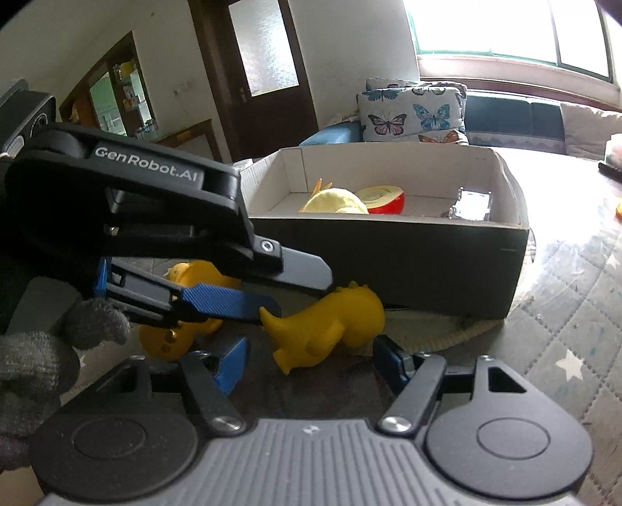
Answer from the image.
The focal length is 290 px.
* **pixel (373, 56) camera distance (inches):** 59.0
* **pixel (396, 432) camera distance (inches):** 2.1
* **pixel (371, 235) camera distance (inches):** 6.6
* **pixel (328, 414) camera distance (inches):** 5.8
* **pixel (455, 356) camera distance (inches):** 6.1
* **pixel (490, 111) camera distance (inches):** 51.7
